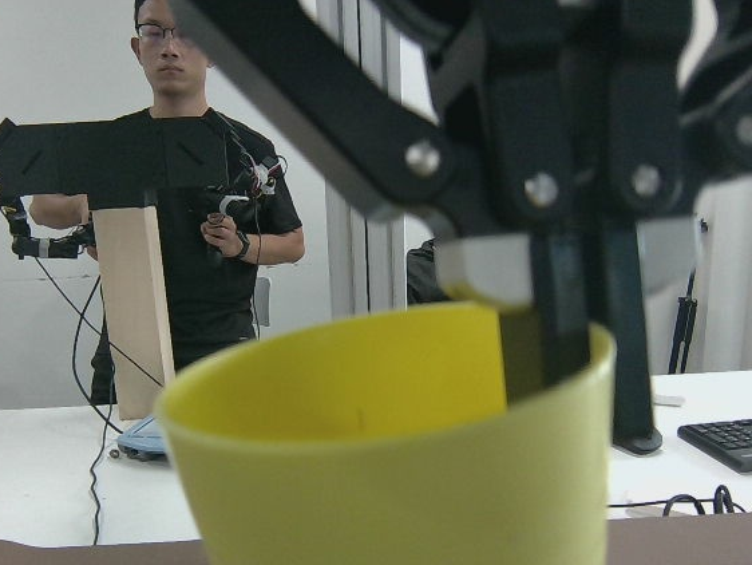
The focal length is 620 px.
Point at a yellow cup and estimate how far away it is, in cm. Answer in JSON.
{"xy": [372, 496], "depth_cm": 10.3}
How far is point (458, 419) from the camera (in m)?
0.174
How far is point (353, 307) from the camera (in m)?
0.513
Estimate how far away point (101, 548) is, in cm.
57.4
